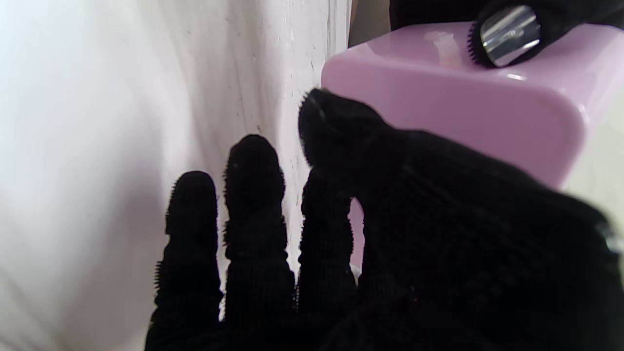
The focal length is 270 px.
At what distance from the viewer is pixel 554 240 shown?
0.038 meters

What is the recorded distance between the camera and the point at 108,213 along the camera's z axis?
11.5 centimetres

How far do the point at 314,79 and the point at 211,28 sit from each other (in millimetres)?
215

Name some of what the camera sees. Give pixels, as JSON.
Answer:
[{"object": "box", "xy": [467, 103]}]

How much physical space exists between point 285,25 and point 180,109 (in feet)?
0.553

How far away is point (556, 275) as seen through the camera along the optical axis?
0.122 ft

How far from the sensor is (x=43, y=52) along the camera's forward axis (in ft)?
0.292

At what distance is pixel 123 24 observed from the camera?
4.47 inches

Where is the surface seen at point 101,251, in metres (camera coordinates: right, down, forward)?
(-0.090, 0.032, 0.114)

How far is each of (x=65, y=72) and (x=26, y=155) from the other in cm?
3.2

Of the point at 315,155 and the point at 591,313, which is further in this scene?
the point at 315,155

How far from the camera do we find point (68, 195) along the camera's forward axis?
100 millimetres

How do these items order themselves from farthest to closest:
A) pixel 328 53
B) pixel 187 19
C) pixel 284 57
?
pixel 328 53
pixel 284 57
pixel 187 19

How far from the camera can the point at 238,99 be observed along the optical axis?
0.198 meters

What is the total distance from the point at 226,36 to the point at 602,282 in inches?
8.06

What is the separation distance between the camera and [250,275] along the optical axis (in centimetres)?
9.1

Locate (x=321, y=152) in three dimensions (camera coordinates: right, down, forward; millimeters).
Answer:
(3, -6, 67)

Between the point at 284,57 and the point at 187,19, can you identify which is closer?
the point at 187,19
